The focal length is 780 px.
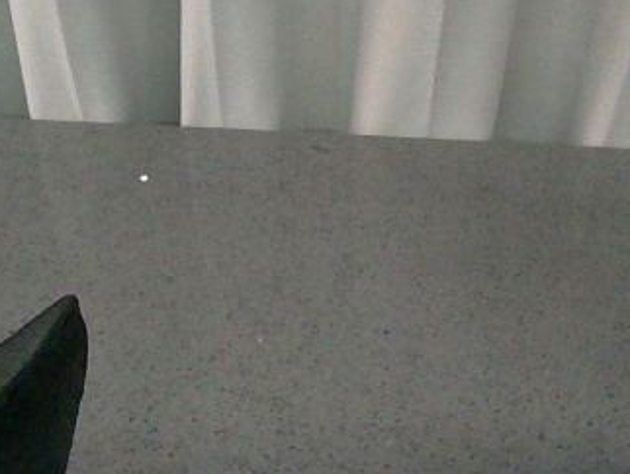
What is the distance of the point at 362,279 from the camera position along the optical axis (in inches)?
20.59

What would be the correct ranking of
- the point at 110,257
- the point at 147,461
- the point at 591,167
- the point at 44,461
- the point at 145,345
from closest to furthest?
the point at 44,461
the point at 147,461
the point at 145,345
the point at 110,257
the point at 591,167

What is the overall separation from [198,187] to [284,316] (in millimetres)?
167

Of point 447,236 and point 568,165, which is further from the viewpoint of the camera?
point 568,165

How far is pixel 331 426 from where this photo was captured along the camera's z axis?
42.3 centimetres

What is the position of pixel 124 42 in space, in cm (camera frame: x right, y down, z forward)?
(-16.3, -16.7, 65.9)

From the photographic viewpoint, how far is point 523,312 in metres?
0.496

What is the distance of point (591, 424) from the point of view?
16.64 inches

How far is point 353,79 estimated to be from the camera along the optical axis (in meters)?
0.674

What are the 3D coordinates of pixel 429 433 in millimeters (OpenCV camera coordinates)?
(60, 102, 418)

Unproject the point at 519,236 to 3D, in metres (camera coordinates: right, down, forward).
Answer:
(0.148, -0.001, 0.564)

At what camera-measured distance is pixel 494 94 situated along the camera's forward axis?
0.655m

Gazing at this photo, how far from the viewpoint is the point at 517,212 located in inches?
23.13

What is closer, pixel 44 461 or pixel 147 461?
pixel 44 461

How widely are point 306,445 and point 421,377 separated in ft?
0.265

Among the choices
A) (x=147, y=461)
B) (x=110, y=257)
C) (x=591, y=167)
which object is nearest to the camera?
(x=147, y=461)

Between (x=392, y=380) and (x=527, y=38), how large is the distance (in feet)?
1.087

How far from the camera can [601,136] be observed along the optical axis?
663mm

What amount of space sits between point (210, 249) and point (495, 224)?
0.684 ft

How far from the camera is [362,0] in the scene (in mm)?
621

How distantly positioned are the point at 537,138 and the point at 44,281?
0.434 meters

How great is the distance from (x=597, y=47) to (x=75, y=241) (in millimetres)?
437

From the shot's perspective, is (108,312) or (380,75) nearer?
(108,312)
